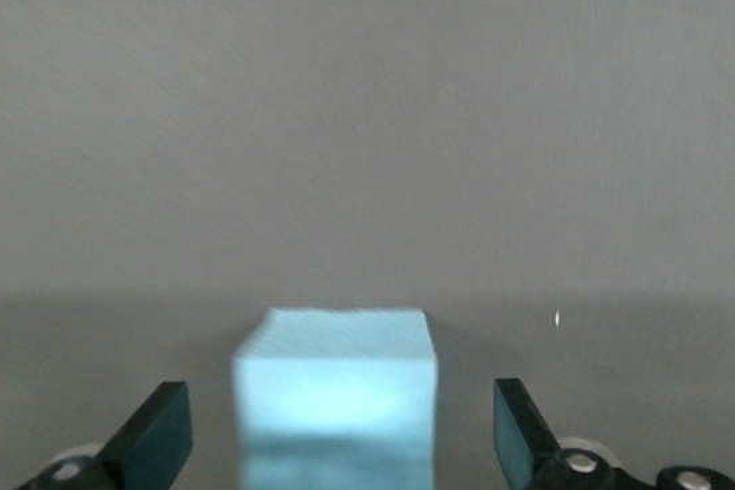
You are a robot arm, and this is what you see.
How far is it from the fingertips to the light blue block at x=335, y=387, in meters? 0.017
